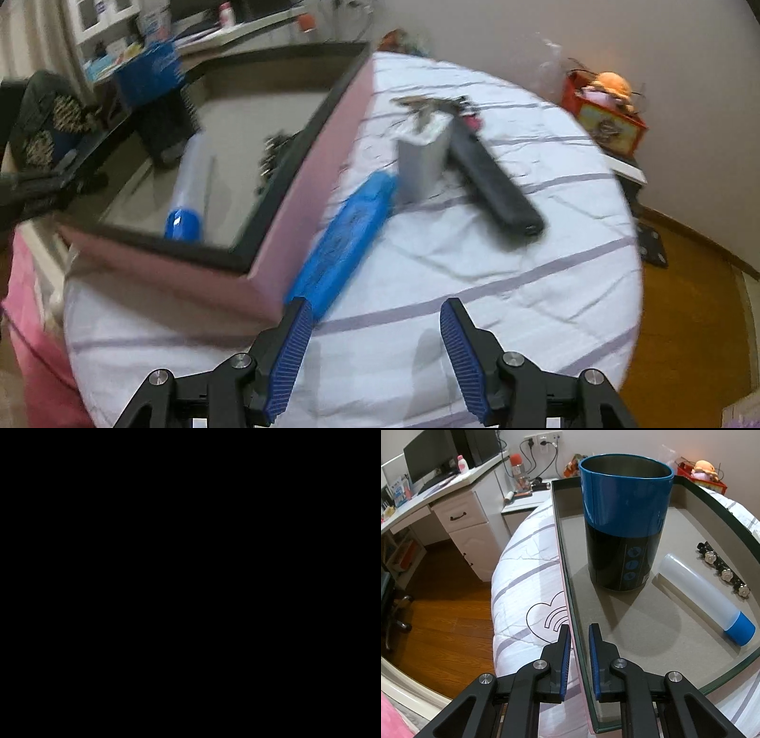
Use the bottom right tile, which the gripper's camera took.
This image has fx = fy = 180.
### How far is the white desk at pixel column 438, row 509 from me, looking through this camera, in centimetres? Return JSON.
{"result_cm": 66.3}

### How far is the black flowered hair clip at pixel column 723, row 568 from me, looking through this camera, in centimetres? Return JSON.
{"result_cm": 15.4}

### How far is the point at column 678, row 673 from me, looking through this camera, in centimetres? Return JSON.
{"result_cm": 6.2}

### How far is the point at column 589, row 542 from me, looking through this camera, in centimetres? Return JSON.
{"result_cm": 14.2}

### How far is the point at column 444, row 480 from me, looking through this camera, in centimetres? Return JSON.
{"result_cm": 70.8}

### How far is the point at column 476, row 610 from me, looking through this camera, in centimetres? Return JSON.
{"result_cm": 104.1}

